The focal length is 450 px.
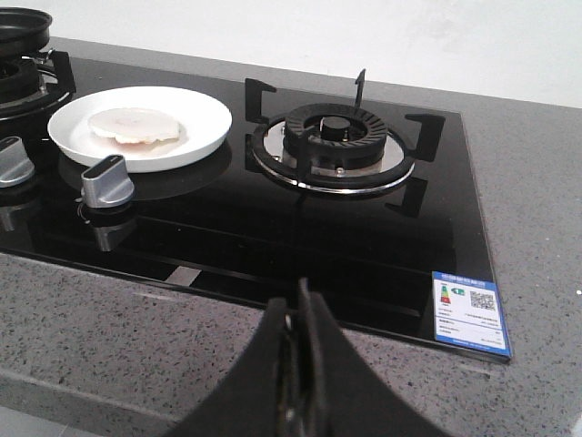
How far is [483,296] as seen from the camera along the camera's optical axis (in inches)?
12.71

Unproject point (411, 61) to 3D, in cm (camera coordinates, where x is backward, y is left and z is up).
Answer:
(-69.5, -19.0, 22.6)

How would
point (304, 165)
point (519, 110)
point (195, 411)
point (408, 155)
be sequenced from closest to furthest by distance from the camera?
point (195, 411), point (304, 165), point (408, 155), point (519, 110)

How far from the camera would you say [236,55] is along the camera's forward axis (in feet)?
2.450

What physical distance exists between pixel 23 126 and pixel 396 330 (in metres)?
0.452

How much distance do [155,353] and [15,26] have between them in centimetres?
50.6

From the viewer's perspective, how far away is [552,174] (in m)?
0.500

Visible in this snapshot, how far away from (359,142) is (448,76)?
1.095 feet

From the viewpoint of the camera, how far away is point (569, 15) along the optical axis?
615mm

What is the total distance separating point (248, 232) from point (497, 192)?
26.4 cm

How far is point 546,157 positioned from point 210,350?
1.505 feet

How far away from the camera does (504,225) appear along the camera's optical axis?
412 millimetres

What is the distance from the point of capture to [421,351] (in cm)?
28.8

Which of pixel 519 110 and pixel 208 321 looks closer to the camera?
pixel 208 321

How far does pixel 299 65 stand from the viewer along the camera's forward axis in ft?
2.409

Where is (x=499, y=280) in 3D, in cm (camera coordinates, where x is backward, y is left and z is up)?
(-34.9, -16.4, -5.6)

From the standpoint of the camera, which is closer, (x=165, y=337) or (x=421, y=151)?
(x=165, y=337)

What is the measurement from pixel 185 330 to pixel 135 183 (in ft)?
0.589

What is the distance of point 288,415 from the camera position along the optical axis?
8.8cm

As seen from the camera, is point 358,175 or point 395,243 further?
point 358,175

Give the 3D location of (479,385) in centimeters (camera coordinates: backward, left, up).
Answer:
(-27.1, -11.5, -10.6)

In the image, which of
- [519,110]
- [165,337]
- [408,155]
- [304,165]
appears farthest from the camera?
[519,110]

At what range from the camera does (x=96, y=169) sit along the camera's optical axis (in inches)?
14.13
